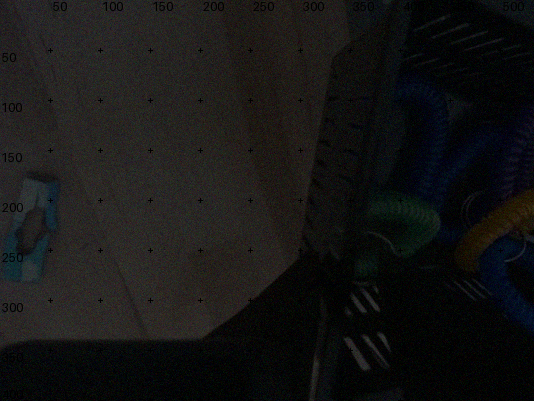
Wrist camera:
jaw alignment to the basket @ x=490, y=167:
right: 3.3 inches; up: 0.2 inches
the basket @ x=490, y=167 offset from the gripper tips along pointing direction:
3.8 inches
